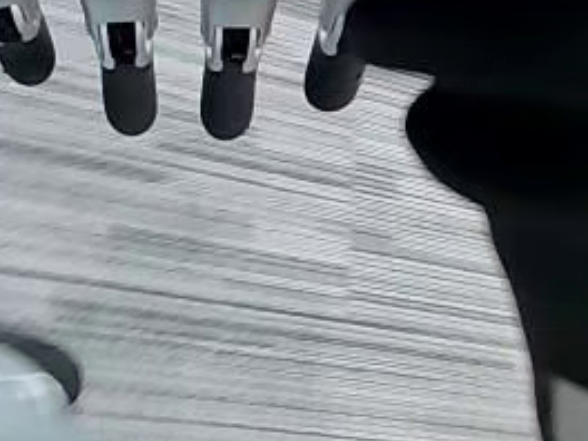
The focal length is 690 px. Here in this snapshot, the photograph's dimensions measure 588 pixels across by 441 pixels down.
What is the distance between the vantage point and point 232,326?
54.6 centimetres

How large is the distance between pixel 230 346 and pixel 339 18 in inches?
16.80

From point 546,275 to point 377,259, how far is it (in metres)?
0.548

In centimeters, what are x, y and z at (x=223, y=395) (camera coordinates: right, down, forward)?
(-5.6, 13.5, 53.7)

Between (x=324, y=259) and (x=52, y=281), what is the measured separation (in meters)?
0.226

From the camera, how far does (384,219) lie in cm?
62.7

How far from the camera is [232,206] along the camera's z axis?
555 millimetres

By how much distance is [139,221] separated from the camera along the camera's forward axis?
0.516 metres

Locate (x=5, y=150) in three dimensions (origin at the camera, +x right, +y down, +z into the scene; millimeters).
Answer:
(-209, -51, 480)

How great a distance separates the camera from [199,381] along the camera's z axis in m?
0.528

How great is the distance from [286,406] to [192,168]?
0.668 feet

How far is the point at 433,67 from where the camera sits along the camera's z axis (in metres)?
0.069

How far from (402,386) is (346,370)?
0.190ft

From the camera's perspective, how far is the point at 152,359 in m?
0.510

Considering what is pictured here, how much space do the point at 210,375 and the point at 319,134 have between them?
22.1 centimetres

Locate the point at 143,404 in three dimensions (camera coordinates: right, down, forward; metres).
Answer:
(-0.111, 0.135, 0.504)

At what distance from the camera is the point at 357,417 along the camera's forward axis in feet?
1.955

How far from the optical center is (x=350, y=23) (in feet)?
0.241
